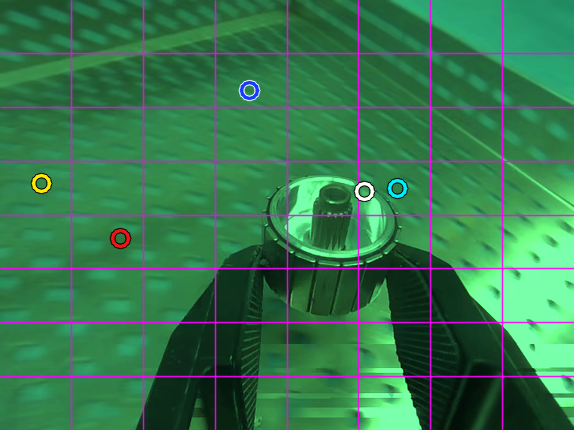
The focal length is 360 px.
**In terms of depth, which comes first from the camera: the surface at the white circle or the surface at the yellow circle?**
the surface at the white circle

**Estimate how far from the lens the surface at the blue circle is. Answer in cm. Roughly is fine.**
roughly 23 centimeters

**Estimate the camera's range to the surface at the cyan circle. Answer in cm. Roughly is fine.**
roughly 19 centimeters

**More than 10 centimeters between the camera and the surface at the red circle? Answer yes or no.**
yes

